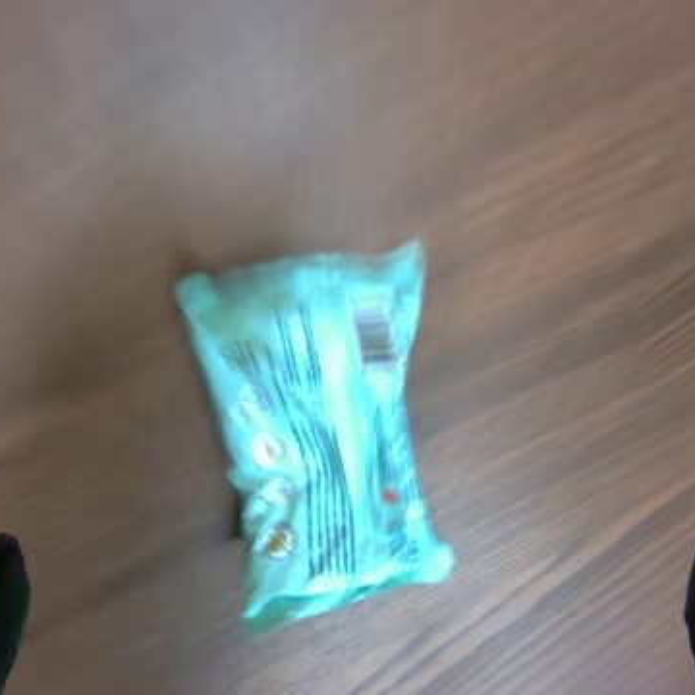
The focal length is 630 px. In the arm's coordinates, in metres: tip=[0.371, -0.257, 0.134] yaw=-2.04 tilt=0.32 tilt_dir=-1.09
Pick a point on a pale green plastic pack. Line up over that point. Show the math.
Pale green plastic pack: at (304, 321)
Spot straight below the gripper: (278, 384)
Offset right in the picture: about 0.009 m
Offset up in the picture: about 0.020 m
Picture right, in the arm's axes = (cos(yaw), sin(yaw)) = (cos(-2.04), sin(-2.04)) = (-0.452, -0.892)
Picture up, in the arm's axes = (-sin(yaw), cos(yaw)) = (0.892, -0.452)
Move = offset right * picture right + offset up * picture up = 0.009 * (-0.452, -0.892) + 0.020 * (0.892, -0.452) = (0.014, -0.017) m
Goal = tip + move = (0.371, -0.257) + (0.014, -0.017) = (0.385, -0.274) m
Length of the move = sqrt(0.014^2 + (-0.017)^2) = 0.022 m
Lined up already (within 0.02 m)? 0.022 >= 0.02, so no
